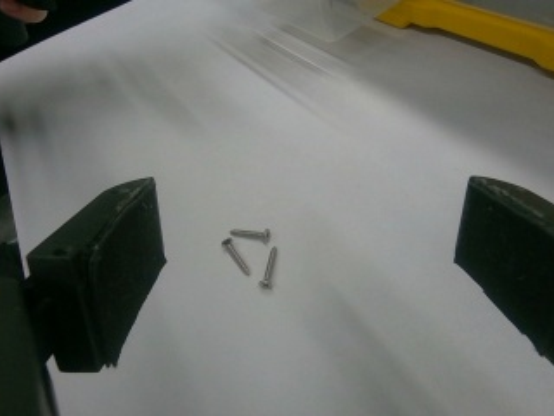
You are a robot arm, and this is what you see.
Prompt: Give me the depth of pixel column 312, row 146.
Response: Looks like 24.3 cm.

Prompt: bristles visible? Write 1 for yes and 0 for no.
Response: 0

